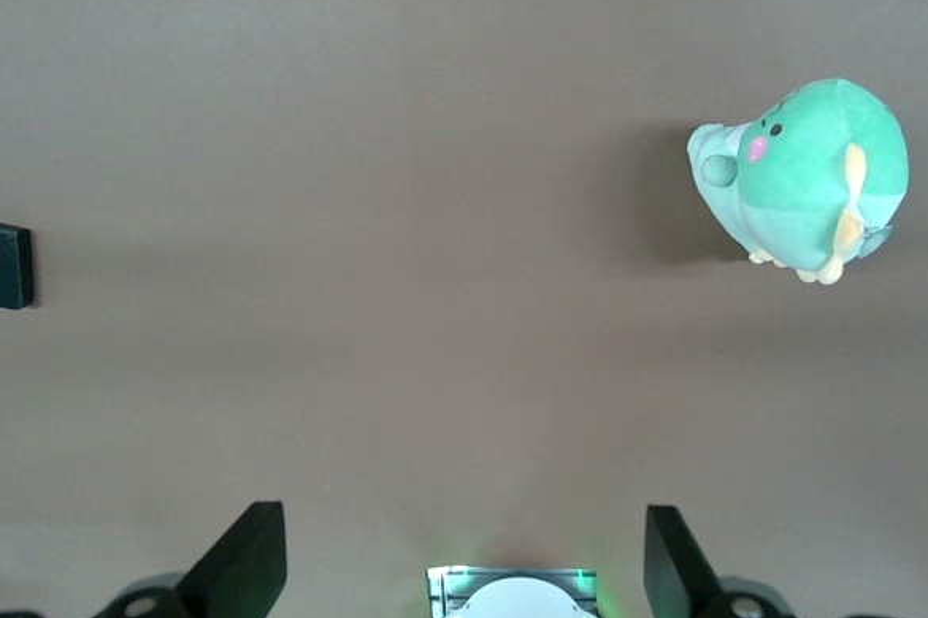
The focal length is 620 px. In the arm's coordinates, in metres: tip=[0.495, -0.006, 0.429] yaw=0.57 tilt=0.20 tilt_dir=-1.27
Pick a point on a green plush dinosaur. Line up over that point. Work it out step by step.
Green plush dinosaur: pixel (805, 183)
Spot straight below the gripper: (519, 220)
Gap right in the picture ~ 0.184 m
Gap up in the picture ~ 0.057 m
Picture right, in the arm's axes = (cos(yaw), sin(yaw)) = (cos(0.57), sin(0.57)) = (0.842, 0.540)
Picture up, in the arm's axes = (-sin(yaw), cos(yaw)) = (-0.540, 0.842)
Move = gap right * picture right + gap up * picture up = 0.184 * (0.842, 0.540) + 0.057 * (-0.540, 0.842) = (0.124, 0.147) m
New position = tip + move = (0.495, -0.006) + (0.124, 0.147) = (0.619, 0.141) m
Length of the move = sqrt(0.124**2 + 0.147**2) = 0.192 m
Lined up before moving (within 0.02 m)? 0.192 >= 0.02, so no
